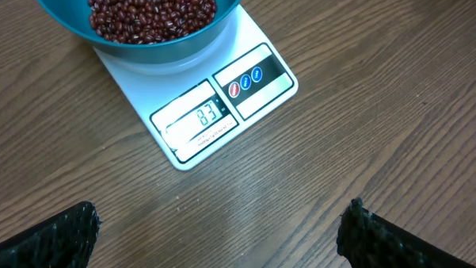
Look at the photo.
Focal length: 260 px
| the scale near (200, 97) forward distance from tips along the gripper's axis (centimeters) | 16.6 |
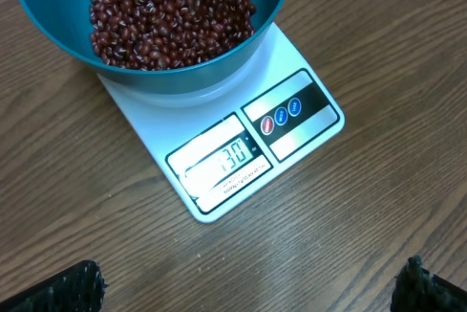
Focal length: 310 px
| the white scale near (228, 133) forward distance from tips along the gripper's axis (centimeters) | 16.7 |
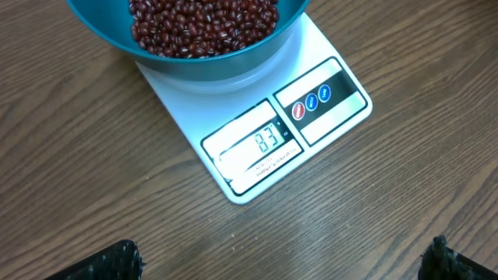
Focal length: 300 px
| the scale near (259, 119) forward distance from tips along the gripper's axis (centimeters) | 16.6 |
